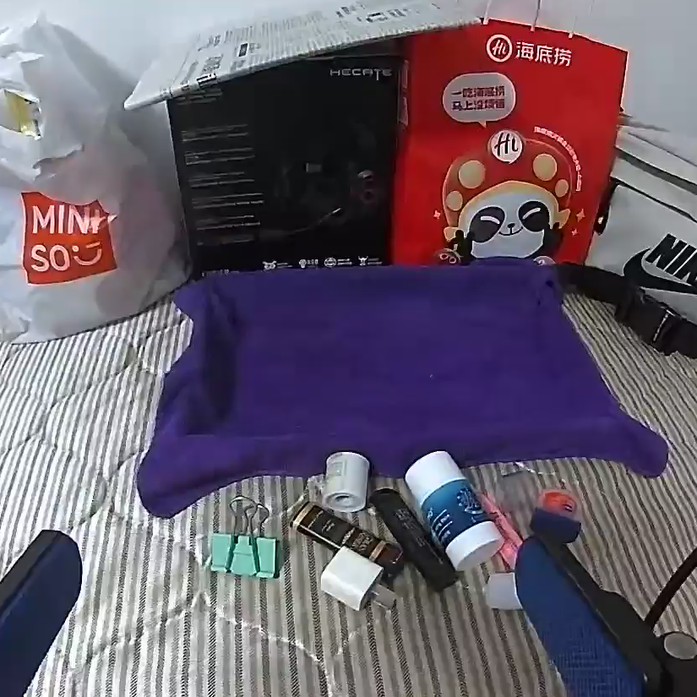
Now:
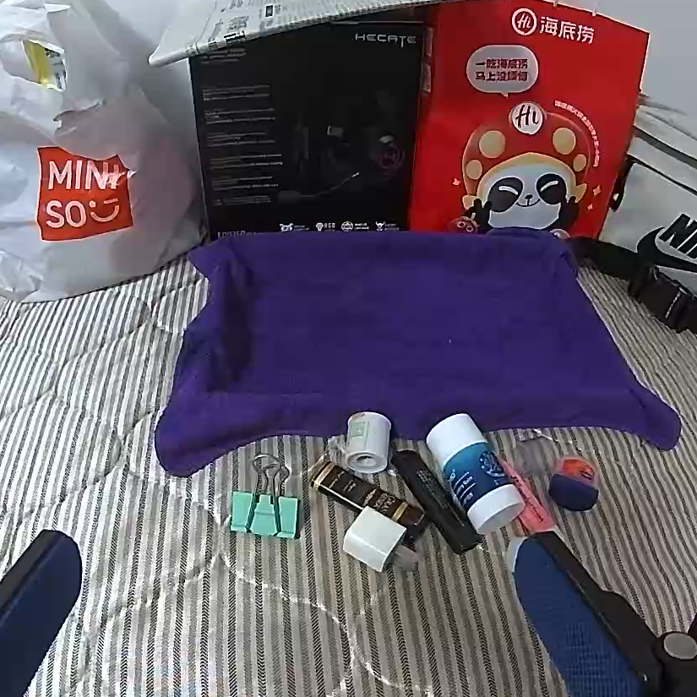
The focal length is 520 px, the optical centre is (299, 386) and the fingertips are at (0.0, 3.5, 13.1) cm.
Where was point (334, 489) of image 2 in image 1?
[312, 529]
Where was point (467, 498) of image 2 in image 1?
[445, 535]
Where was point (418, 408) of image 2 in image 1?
[399, 445]
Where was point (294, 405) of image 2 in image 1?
[275, 445]
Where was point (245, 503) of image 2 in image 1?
[224, 545]
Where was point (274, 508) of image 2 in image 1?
[253, 549]
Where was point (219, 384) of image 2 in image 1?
[200, 426]
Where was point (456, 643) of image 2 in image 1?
[434, 680]
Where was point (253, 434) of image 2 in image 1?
[234, 475]
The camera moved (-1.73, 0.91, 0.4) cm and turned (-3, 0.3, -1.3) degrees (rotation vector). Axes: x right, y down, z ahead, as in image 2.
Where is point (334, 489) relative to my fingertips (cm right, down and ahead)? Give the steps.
In image 1: (312, 529)
Lens distortion: small
Without the rotation = (312, 529) rotated by (3, -0.3, 1.3) degrees = (306, 500)
Shift in x = 306 - 334 = -28 px
Pixels from centre = 306 - 299 = 7 px
Depth = (focal length · move right - pixels from centre · move ahead) / shift = (520 · (-1.73) - 7 · 0.4) / (-28) = (-899.6 - 2.8) / (-28) = -902.4 / (-28) = 32.2 cm
Right of the camera = (x - centre x) · depth / focal length = (334 - 299) · 32.2 / 520 = 2.2 cm
Down from the camera = (y - centre y) · depth / focal length = (489 - 386) · 32.2 / 520 = 6.4 cm
Offset = (right, down, depth) - fingertips = (2.2, 6.4, 32.2) - (0.0, 3.5, 13.1) = (2.2, 2.9, 19.1) cm
Between the fingers? no
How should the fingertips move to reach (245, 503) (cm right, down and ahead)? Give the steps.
In image 1: (224, 545)
Lens distortion: too large to triangulate
Depth by eye ≈ 32.0 cm
Right of the camera ≈ -3.4 cm
Down from the camera ≈ 7.4 cm
Offset = (right, down, depth) - fingertips = (-3.4, 7.4, 32.0) - (0.0, 3.5, 13.1) = (-3.4, 3.9, 18.9) cm
Between the fingers? no
